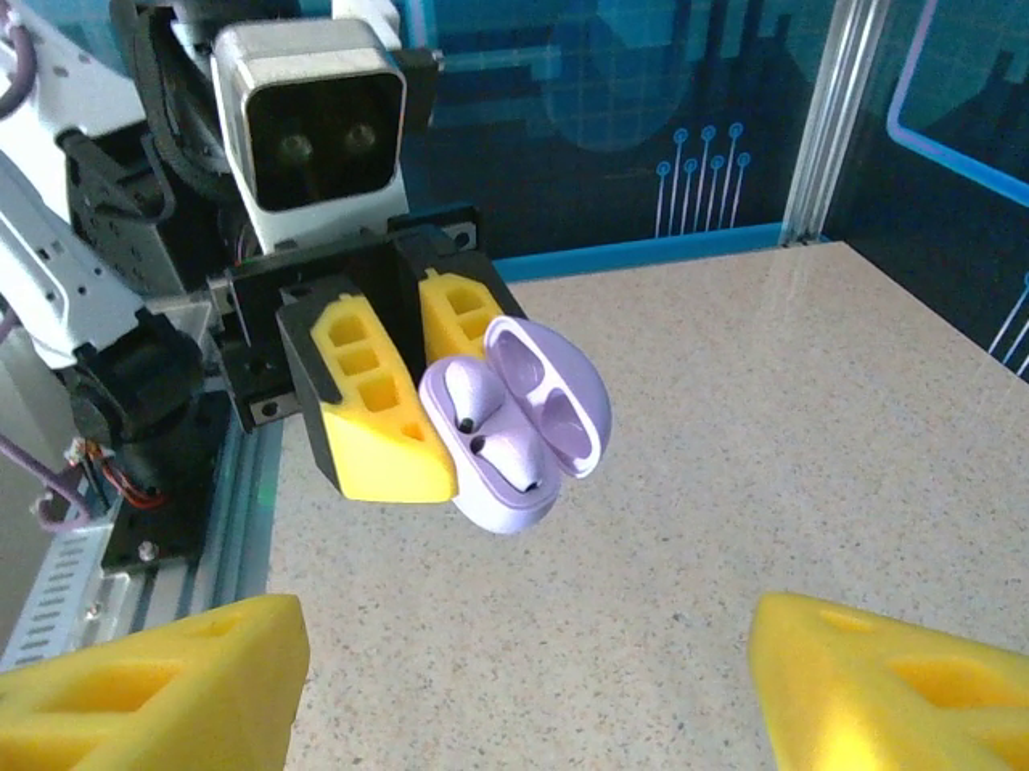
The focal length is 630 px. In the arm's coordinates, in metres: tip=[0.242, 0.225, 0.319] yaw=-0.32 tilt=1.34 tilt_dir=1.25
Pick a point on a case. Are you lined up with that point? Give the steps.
Case: pixel (515, 424)
Going straight down, the gripper lands: below the image
Error right in the image: about -0.003 m
Error up in the image: about 0.069 m
Image right, in the arm's axes = (cos(yaw), sin(yaw)) = (cos(-0.32), sin(-0.32)) = (0.949, -0.315)
Image up, in the arm's axes = (-sin(yaw), cos(yaw)) = (0.315, 0.949)
Move = error right * image right + error up * image up = -0.003 * (0.949, -0.315) + 0.069 * (0.315, 0.949) = (0.019, 0.066) m
New position = tip + move = (0.242, 0.225) + (0.019, 0.066) = (0.261, 0.291) m
Distance to move = sqrt(0.019^2 + 0.066^2) = 0.069 m
Lined up (within 0.02 m)? 0.069 >= 0.02, so no
